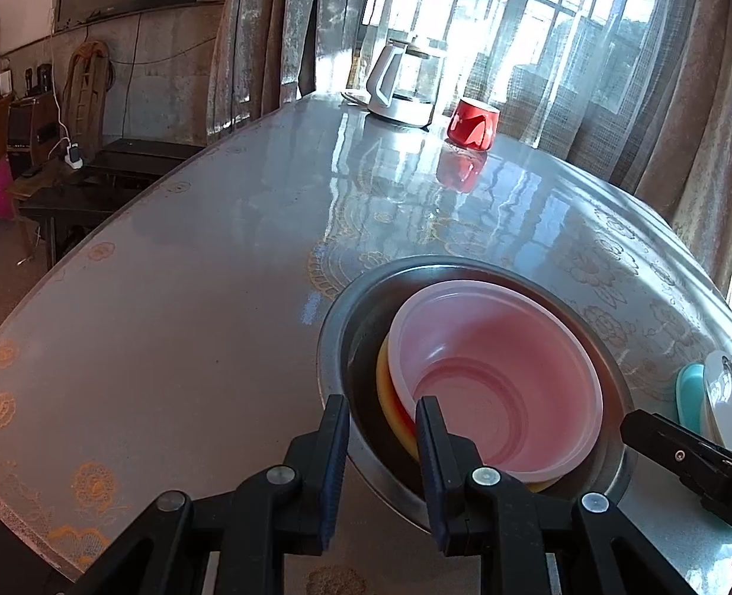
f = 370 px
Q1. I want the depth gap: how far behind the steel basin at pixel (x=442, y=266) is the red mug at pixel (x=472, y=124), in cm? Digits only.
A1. 37.3

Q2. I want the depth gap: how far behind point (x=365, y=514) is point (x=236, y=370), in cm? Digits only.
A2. 4.5

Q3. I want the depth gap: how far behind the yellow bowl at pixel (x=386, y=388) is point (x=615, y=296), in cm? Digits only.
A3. 20.1

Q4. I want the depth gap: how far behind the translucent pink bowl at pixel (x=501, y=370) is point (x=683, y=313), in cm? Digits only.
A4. 16.5

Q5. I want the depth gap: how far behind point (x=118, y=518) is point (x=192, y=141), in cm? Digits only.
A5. 118.8

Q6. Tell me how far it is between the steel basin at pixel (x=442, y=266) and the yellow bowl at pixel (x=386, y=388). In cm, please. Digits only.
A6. 9.1

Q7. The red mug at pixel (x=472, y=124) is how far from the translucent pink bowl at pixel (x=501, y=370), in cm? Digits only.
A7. 52.8

